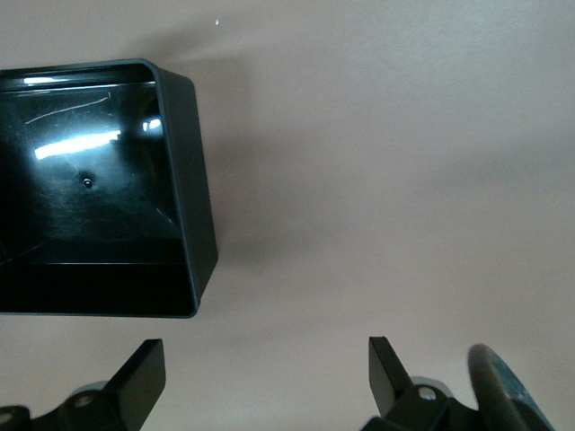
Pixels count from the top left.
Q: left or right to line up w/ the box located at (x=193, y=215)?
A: left
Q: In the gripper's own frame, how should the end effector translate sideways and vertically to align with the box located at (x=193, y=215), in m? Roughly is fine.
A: left 0.08 meters and up 0.04 meters
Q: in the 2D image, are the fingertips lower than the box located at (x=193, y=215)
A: yes
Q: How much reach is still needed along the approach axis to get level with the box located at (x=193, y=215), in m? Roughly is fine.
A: 0.18 meters
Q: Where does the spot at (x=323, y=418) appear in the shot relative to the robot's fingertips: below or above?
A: below
